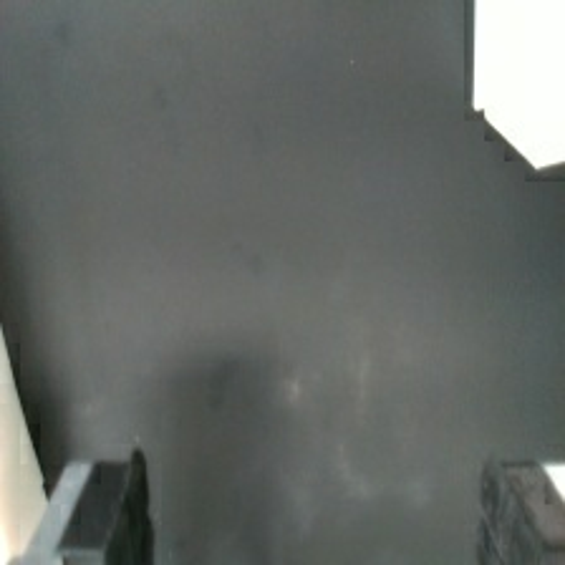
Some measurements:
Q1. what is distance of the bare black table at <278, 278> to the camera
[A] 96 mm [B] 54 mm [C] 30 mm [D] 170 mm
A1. D

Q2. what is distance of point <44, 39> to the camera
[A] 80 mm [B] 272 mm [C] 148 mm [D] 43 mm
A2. C

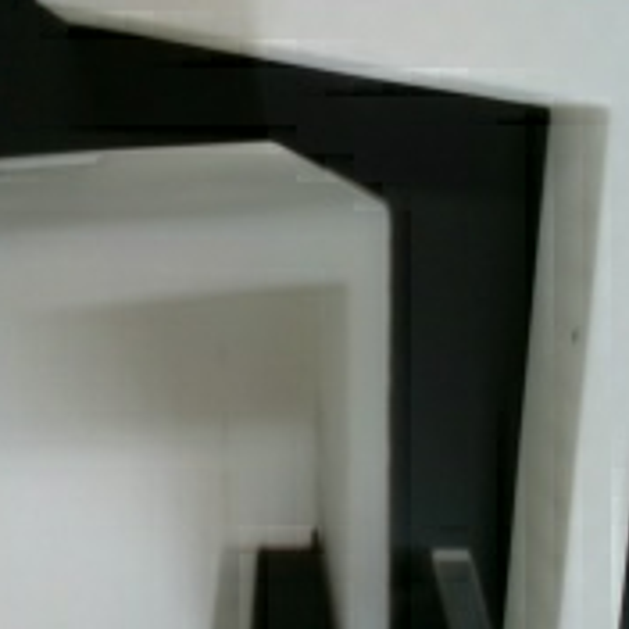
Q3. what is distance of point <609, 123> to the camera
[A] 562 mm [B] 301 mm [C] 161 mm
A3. C

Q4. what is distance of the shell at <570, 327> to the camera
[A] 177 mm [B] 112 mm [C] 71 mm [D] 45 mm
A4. A

